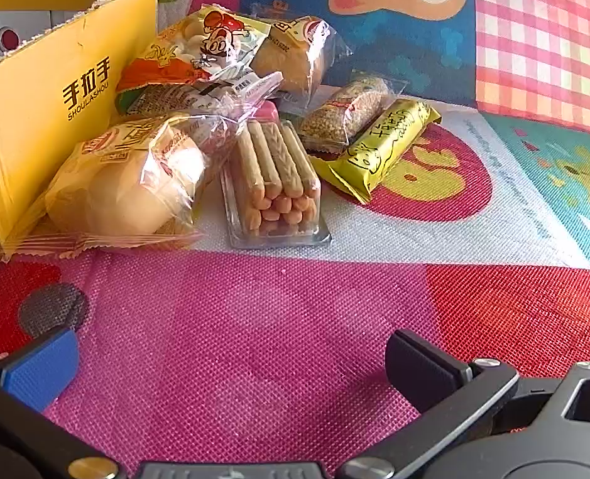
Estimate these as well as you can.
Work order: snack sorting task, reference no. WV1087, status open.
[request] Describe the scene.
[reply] Several packaged snacks are grouped on a colorful patterned cloth beside a yellow cardboard box. Dark gripper fingers reach in from the bottom of the view, with nothing between them.
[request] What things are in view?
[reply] In view are a yellow cardboard box, wrapped buns, a clear tray of stick-shaped snacks, a yellow wrapped bar, other snack packets, a patterned cloth and a gripper.
[request] Calculate the distance from the play mat @ 288,312 to the bread bun pack @ 125,188. Round it. Use a full sentence.
[reply] The bread bun pack @ 125,188 lies at a distance from the play mat @ 288,312 of about 0.08 m.
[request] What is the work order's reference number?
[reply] The reference number is WV1087.
[request] Relative to the camera, is pixel 128,259 farther off than the cartoon snack bag @ 200,55?
[reply] no
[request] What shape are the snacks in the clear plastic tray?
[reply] They are long, thin sticks.
[request] Guess how far the play mat @ 288,312 is from the lens. Round it. Use a full sentence.
[reply] Along the camera's viewing axis, the play mat @ 288,312 is 0.17 m out.
